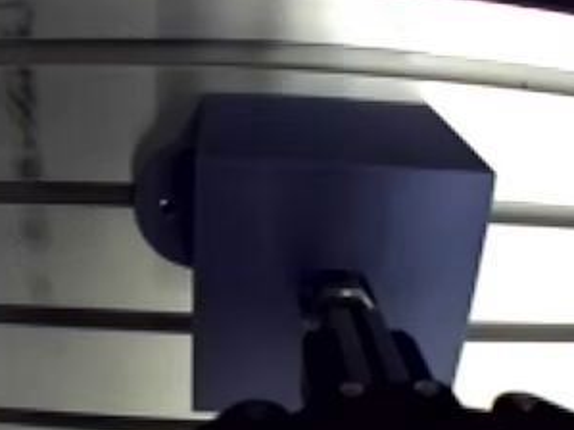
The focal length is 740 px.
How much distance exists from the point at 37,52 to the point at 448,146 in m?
0.14

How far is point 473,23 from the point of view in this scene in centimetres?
23.4

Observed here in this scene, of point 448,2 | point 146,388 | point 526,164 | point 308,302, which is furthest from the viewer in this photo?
point 146,388

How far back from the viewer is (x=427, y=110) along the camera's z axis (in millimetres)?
232

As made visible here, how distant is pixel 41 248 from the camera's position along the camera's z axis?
0.25 meters

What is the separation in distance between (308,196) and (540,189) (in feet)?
0.38

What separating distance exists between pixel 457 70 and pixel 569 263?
88mm

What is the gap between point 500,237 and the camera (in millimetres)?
264

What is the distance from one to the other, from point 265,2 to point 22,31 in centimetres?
7.9

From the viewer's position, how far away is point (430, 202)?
0.18 meters

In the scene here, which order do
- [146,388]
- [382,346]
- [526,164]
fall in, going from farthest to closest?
[146,388]
[526,164]
[382,346]

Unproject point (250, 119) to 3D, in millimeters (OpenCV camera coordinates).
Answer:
(-10, -27, 208)

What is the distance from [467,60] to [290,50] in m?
0.06

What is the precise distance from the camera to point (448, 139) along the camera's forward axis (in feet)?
0.67

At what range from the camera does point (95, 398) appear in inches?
11.03

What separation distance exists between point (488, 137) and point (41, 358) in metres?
0.19

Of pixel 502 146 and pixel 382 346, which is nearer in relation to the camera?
pixel 382 346

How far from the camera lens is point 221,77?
0.774 feet

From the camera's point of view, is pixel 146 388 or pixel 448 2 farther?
pixel 146 388

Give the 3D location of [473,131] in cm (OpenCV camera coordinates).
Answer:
(6.4, -2.9, 24.8)

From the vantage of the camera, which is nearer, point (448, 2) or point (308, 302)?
point (308, 302)

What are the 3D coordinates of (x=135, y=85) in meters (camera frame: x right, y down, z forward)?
(-0.049, -0.043, 0.234)

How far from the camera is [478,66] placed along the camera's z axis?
0.25 meters
